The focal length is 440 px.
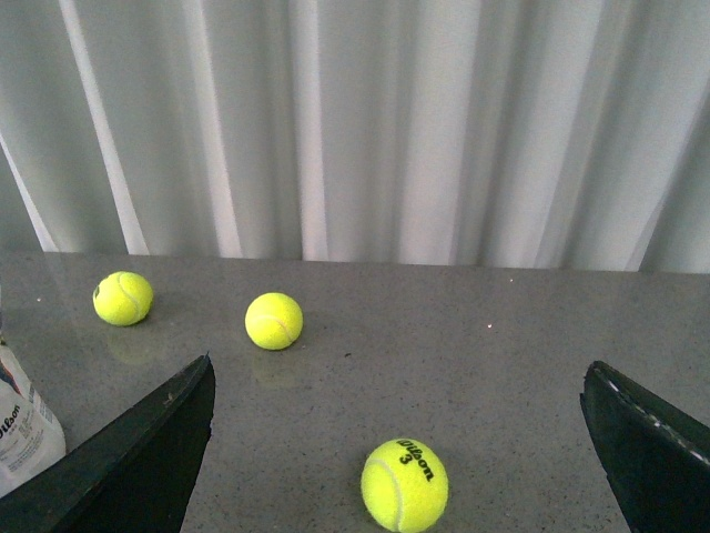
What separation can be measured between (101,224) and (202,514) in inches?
22.09

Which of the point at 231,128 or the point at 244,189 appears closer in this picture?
the point at 231,128

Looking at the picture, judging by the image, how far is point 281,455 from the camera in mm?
404

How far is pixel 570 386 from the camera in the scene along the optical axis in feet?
1.613

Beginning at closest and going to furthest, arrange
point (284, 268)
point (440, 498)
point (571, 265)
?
point (440, 498)
point (284, 268)
point (571, 265)

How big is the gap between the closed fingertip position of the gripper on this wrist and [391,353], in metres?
0.440

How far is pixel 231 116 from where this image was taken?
610 mm

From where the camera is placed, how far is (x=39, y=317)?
0.578 m

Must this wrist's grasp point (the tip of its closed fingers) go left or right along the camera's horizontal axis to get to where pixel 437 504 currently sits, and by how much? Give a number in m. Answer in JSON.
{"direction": "right", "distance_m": 0.051}

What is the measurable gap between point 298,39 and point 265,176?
203 millimetres

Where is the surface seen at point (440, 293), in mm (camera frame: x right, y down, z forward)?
(127, 32, 656)

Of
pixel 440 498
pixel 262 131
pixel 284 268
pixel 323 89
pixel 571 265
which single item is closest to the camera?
pixel 440 498

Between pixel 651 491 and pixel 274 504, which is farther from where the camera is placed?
pixel 274 504

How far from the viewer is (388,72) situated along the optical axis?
604 millimetres

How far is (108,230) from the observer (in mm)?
742

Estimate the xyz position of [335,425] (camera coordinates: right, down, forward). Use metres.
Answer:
(-0.020, 0.152, 0.435)

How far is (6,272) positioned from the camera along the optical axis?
668 mm

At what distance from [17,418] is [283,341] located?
253 mm

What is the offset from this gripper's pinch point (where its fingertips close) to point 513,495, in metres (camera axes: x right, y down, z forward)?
(0.127, 0.169, 0.274)

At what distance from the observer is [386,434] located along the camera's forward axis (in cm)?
42.7

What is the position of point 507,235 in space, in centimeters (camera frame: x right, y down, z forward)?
(25.2, -6.0, 73.2)

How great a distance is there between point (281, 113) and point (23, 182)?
15.67 inches

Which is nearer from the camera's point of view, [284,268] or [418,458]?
[418,458]

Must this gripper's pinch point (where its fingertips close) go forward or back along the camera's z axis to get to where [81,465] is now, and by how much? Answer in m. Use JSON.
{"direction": "back", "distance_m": 0.034}

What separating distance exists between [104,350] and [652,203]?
0.796 metres

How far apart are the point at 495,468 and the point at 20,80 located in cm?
75.2

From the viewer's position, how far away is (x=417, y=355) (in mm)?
530
